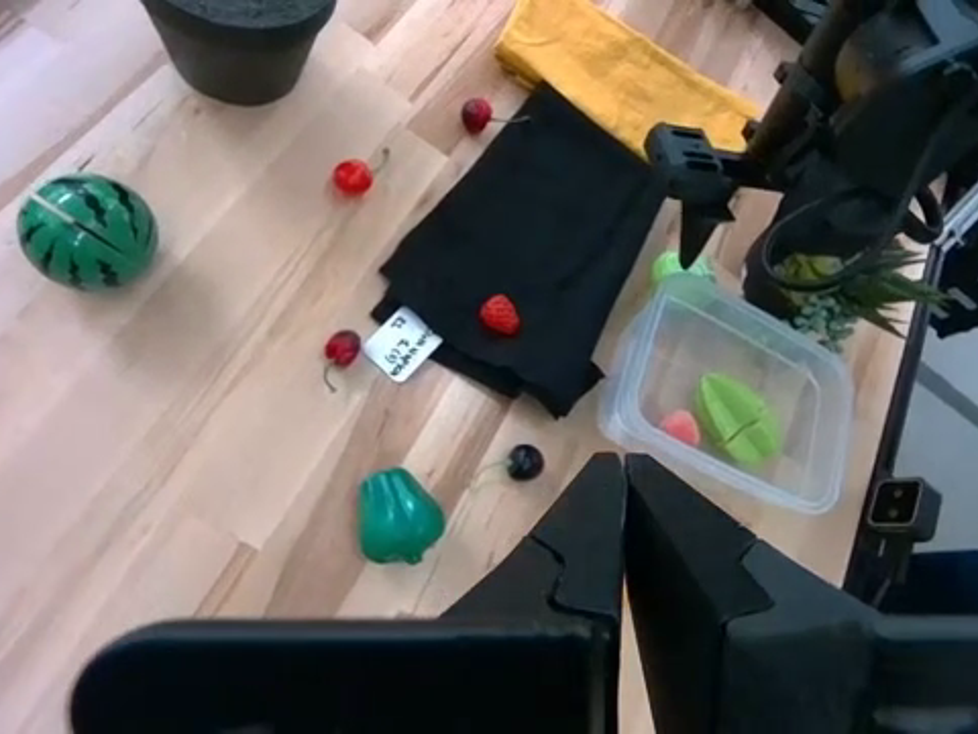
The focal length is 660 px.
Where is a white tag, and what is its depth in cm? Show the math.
Position in the image: (402, 343)
Edges: (379, 366), (422, 323)
Apparent span = √((422 − 379)² + (366 − 323)²) = 61 px
True span ≈ 4.1 cm
Distance from the camera = focal length × true span / apparent span = 660 × 4.1 / 61 = 44.4 cm
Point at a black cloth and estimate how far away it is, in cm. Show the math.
Position in the image: (534, 233)
Edges: (448, 191), (606, 317)
Apparent span = √((606 − 448)² + (317 − 191)²) = 202 px
True span ≈ 14.8 cm
Distance from the camera = focal length × true span / apparent span = 660 × 14.8 / 202 = 48.4 cm
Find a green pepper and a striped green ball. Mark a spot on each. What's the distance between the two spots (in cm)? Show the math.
Green pepper: at (402, 520), depth ≈ 37.9 cm
Striped green ball: at (86, 225), depth ≈ 33.4 cm
Gap in the image plane ≈ 22.0 cm
Depth gap = 37.9 − 33.4 = 4.5 cm
Straight-line distance = √(gap in the image plane² + depth gap²) = √(22.0² + 4.5²) = 22.5 cm
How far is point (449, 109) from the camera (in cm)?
50.5
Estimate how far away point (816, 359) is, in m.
0.488
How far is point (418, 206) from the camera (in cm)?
47.4
